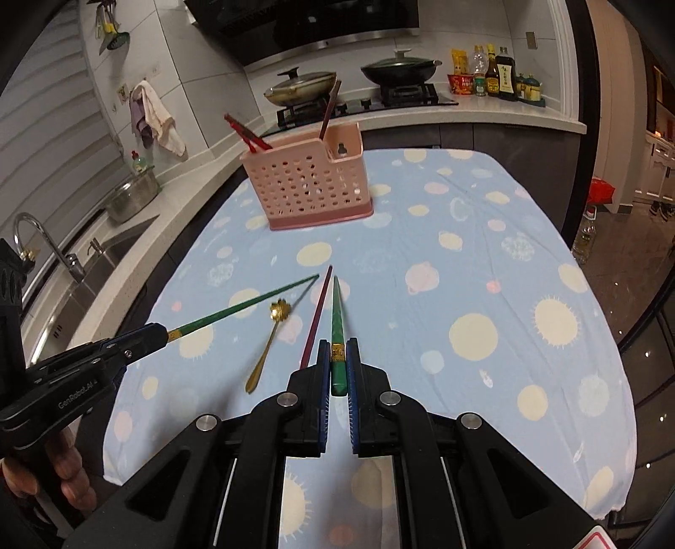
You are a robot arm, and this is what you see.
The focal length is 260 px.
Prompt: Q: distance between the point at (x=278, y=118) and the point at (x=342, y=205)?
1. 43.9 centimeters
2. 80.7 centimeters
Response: 2

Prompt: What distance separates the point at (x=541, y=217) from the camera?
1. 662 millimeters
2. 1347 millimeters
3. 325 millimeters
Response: 3

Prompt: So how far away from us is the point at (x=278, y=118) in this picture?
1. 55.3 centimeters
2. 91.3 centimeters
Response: 2

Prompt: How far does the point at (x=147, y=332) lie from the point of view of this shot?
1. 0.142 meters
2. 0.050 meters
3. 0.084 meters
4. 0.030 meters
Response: 1

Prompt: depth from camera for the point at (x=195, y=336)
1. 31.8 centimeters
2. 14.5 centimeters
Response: 1

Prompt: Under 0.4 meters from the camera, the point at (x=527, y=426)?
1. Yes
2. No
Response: 1

